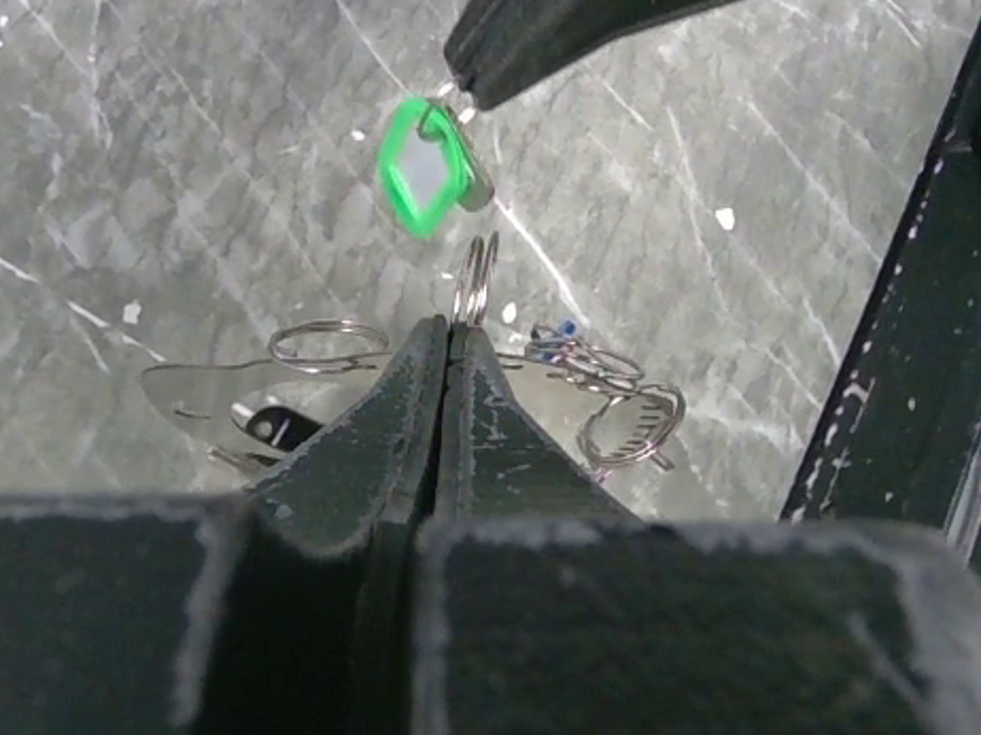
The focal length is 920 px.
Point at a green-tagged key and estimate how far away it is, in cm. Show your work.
Location: (436, 181)
Endpoints: (384, 184), (465, 142)
Span in the image = sqrt((465 - 384)**2 + (184 - 142)**2) = 91 px
Physical span ~ 1.9 cm
Depth = focal length * physical span / span in the image = 920 * 1.9 / 91 = 19.2 cm
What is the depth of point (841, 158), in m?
0.419
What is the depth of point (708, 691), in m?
0.030
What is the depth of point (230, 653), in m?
0.036
